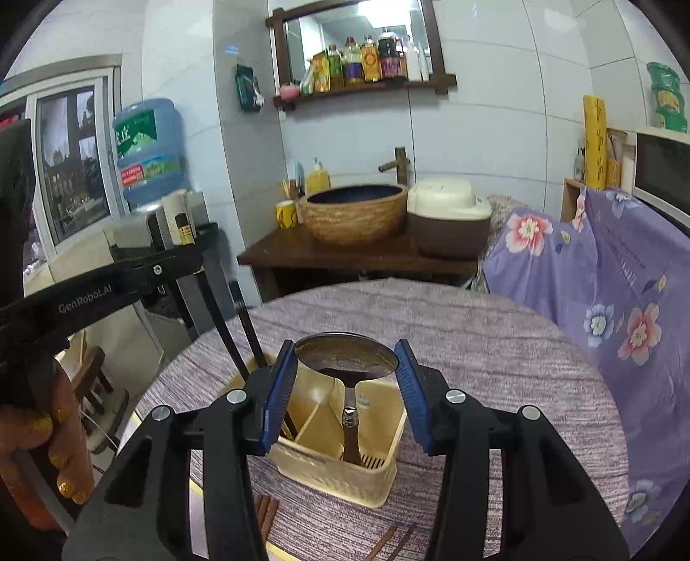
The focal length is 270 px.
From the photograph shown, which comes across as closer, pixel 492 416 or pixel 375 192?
pixel 492 416

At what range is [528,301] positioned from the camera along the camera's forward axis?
0.574m

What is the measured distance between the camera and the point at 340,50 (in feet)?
2.561

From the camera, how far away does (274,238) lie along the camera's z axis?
100.8 centimetres

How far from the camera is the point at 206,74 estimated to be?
63.2 centimetres

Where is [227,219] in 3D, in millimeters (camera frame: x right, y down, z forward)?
(-446, -221, 910)

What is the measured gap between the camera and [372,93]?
0.892 meters

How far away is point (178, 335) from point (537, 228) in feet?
4.198

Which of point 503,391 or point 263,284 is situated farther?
point 263,284

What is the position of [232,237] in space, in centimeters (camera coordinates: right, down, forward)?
(-43.6, -15.5, 94.5)

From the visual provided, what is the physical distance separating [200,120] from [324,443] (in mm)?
1030

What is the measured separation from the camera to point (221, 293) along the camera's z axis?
1.047 metres

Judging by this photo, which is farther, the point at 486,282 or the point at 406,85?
the point at 406,85

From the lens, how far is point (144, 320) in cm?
93.2

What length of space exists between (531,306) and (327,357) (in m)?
0.676

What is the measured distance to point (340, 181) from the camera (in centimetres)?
112.9

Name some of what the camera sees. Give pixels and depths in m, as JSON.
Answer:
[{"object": "metal spoon", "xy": [345, 358], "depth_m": 0.119}]

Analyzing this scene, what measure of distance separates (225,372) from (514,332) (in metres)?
0.505
